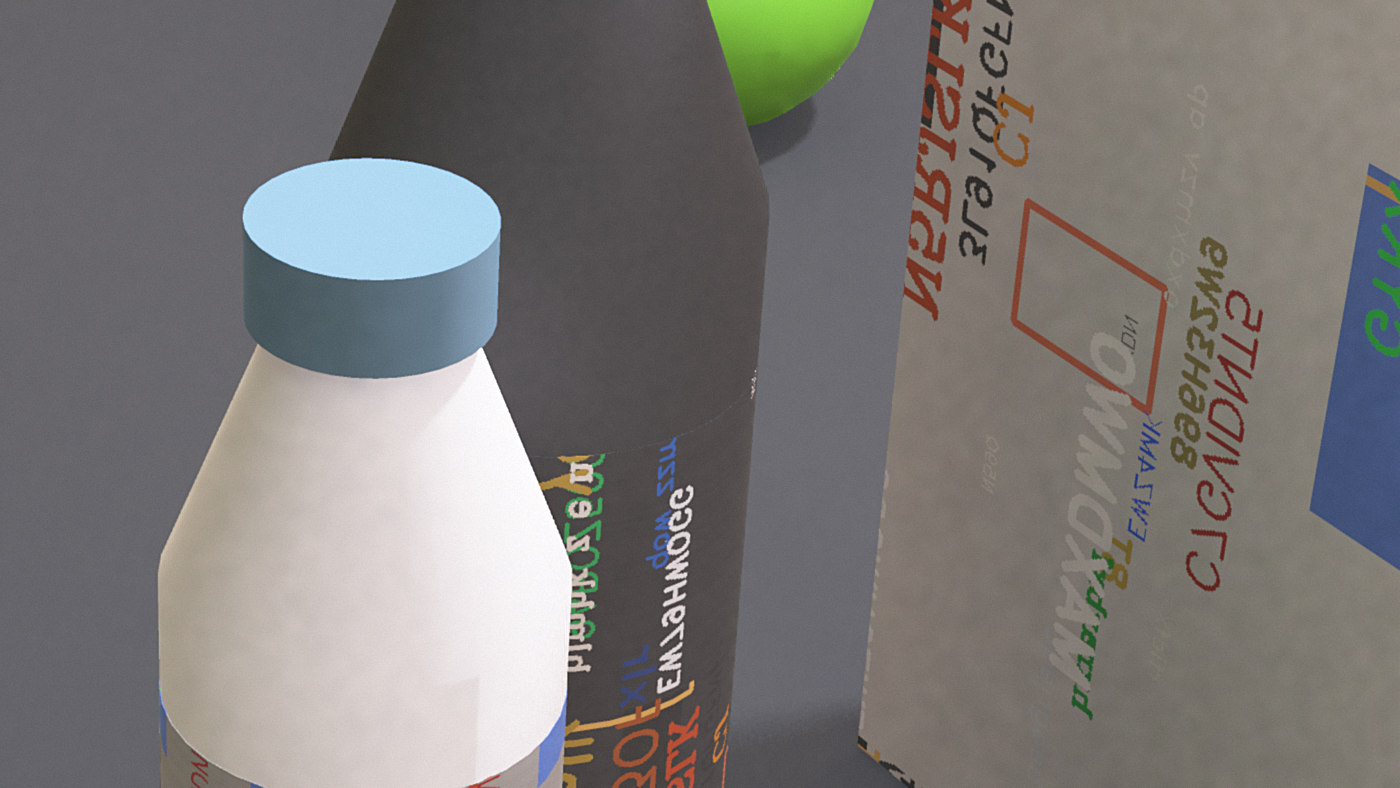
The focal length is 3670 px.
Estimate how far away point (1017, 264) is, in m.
0.549
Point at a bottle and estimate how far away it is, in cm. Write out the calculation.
Location: (365, 514)
Opposite edges: (199, 473), (533, 473)
Apparent span = 533 - 199 = 334 px
True span ≈ 4.0 cm
Distance = focal length * true span / apparent span = 3670 * 4.0 / 334 = 44.0 cm
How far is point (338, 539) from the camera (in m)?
0.428
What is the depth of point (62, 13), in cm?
84.8
